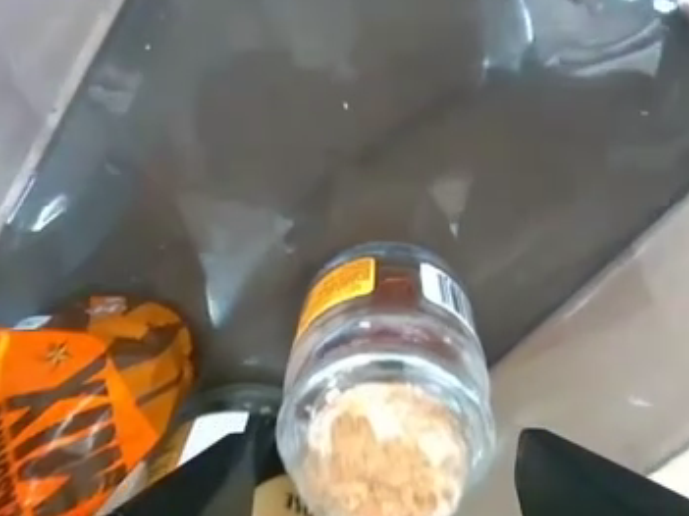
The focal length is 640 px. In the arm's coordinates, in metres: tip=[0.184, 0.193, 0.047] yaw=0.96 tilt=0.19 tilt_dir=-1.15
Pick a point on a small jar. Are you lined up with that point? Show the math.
Small jar: pixel (387, 387)
Spot straight below the gripper: (393, 304)
Gap right in the image ≈ -0.001 m
Gap up in the image ≈ 0.017 m (as if seen from straight overhead; perspective puts the point's pixel below the landing spot)
Image right, in the arm's axes = (cos(yaw), sin(yaw)) = (cos(0.96), sin(0.96)) = (0.574, 0.819)
Image up, in the arm's axes = (-sin(yaw), cos(yaw)) = (-0.819, 0.574)
Move = gap right × image right + gap up × image up = -0.001 × (0.574, 0.819) + 0.017 × (-0.819, 0.574) = (-0.014, 0.009) m
Goal = tip + move = (0.184, 0.193) + (-0.014, 0.009) = (0.170, 0.202) m
Length of the move = √((-0.014)² + 0.009²) = 0.017 m
Lined up (within 0.02 m)? 0.017 < 0.02, so yes
